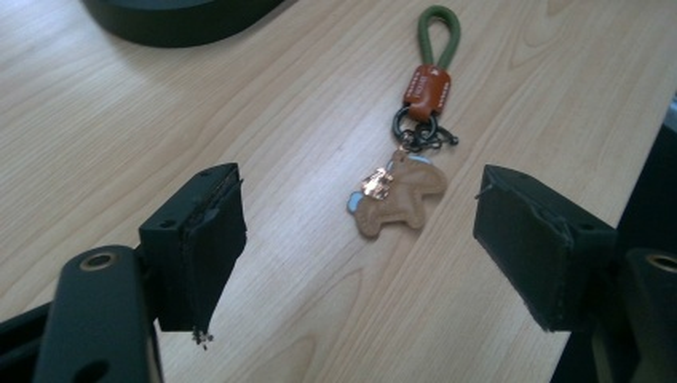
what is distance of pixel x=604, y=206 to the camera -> 20.2 centimetres
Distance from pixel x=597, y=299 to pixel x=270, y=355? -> 13.6 centimetres
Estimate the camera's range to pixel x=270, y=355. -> 16.1 centimetres
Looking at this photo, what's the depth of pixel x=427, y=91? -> 21.7 centimetres
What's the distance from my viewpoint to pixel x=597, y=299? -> 7.1 centimetres
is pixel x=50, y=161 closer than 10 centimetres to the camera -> no
